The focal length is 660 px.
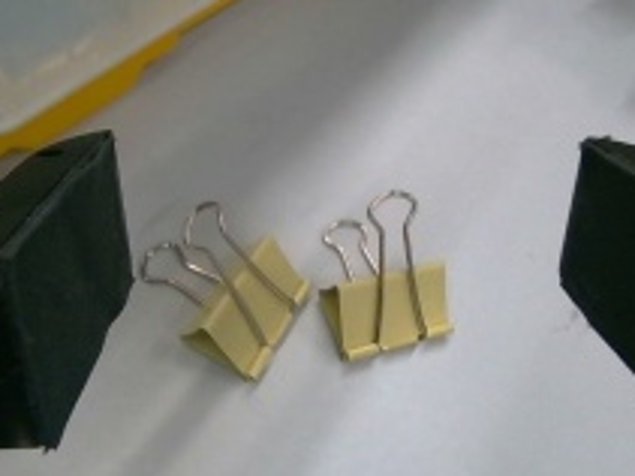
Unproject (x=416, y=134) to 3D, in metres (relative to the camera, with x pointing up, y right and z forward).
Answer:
(0.046, 0.044, 0.292)

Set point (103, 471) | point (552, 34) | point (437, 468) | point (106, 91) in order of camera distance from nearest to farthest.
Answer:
point (103, 471)
point (437, 468)
point (106, 91)
point (552, 34)

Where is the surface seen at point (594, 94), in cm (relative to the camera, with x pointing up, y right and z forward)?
(7.3, 14.0, 33.4)

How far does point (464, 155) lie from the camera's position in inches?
11.46

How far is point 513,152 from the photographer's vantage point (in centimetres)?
29.8

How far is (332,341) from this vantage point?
0.746ft

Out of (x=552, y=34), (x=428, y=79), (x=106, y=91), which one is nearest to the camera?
(x=106, y=91)

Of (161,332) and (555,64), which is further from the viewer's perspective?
(555,64)

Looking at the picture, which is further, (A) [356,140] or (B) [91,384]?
(A) [356,140]

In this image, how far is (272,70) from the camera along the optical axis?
29.5cm

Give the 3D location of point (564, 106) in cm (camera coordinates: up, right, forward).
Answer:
(6.5, 12.2, 32.4)

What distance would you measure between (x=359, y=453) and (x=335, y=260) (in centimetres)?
7.2

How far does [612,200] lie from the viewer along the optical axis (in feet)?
0.33

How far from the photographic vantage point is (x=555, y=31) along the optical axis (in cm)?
35.7

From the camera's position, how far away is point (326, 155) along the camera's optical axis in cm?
27.4

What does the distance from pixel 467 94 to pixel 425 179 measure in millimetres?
62

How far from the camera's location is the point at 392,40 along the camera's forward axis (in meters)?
0.33

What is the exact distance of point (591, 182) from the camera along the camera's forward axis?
0.343ft

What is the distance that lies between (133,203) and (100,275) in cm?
14.9

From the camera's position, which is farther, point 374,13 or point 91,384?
point 374,13

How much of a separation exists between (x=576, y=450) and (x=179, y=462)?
133 mm

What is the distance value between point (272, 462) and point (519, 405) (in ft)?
0.29

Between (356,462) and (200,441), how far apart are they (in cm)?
5.0
